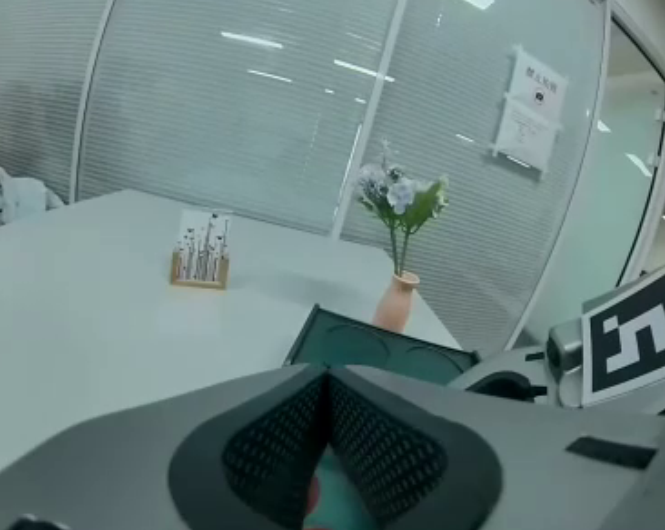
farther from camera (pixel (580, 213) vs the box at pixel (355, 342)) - pixel (580, 213)
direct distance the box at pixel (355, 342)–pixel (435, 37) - 110 centimetres
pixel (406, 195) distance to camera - 38 centimetres
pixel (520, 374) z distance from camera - 17 centimetres
